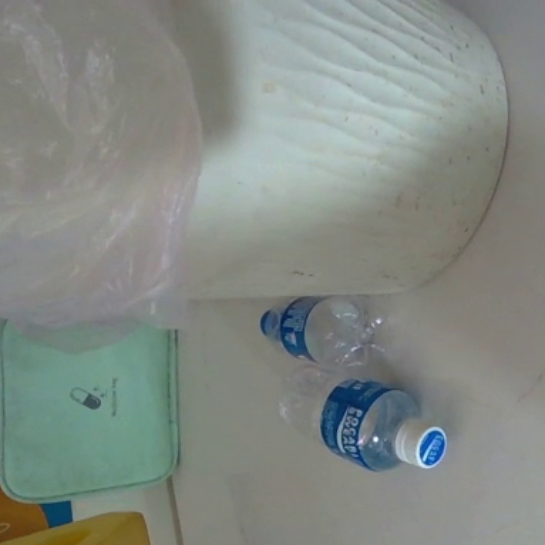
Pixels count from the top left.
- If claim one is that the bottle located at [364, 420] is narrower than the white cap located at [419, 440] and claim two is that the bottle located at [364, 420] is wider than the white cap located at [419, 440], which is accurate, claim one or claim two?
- Claim two
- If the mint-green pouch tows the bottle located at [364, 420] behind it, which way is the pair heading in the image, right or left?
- Left
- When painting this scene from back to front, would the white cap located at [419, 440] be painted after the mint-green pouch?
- Yes
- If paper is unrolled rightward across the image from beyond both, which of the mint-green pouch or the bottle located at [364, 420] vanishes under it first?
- The mint-green pouch
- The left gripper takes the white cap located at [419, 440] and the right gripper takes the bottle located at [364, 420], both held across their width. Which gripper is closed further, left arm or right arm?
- Left arm
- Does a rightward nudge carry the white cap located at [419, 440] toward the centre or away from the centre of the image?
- Away from the centre
